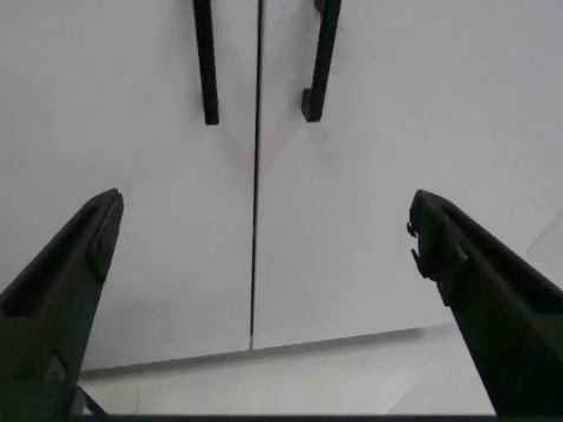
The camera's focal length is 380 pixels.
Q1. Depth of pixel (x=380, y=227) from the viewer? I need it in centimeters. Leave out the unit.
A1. 45.2

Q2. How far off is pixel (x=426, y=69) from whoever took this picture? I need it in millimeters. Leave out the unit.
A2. 319

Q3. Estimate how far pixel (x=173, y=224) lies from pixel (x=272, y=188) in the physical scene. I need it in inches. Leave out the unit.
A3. 4.4

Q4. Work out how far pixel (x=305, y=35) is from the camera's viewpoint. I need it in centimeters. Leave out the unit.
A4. 27.9

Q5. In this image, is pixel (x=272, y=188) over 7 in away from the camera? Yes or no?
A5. Yes

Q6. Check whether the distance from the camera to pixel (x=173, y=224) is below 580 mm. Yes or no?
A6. Yes

